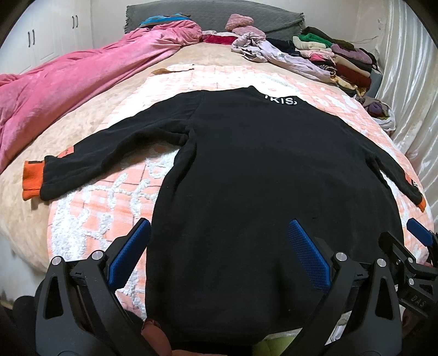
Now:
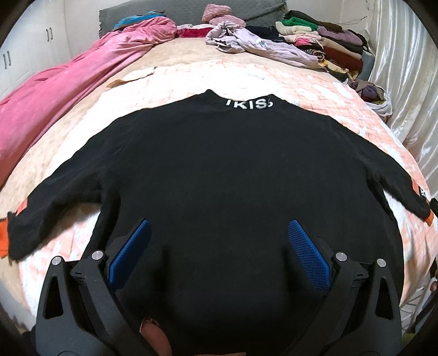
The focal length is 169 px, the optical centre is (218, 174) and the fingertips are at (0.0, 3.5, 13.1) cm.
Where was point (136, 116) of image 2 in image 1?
[198, 93]
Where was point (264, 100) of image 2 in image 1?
[291, 99]
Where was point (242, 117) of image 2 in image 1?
[277, 109]
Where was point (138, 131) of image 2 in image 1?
[205, 104]
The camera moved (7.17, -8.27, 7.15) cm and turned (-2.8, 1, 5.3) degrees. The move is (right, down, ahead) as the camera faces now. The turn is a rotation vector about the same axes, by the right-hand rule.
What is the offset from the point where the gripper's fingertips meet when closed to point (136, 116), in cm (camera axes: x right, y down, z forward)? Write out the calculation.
Match in image 1: (198, 93)
Lens distortion: too large to triangulate
Depth by eye ≈ 24.2 cm
Right of the camera ≈ -13.5 cm
Down from the camera ≈ -9.6 cm
From the fingertips = (right, down, depth) - fingertips = (-13.5, -9.6, 24.2) - (0.0, 3.5, 13.1) = (-13.5, -13.1, 11.1) cm
Between the fingers? no
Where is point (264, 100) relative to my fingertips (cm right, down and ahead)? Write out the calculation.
Match in image 1: (291, 99)
Lens distortion: too large to triangulate
Depth by eye ≈ 28.2 cm
Right of the camera ≈ 8.4 cm
Down from the camera ≈ -13.6 cm
From the fingertips = (right, down, depth) - fingertips = (8.4, -13.6, 28.2) - (0.0, 3.5, 13.1) = (8.4, -17.1, 15.1) cm
Between the fingers? no
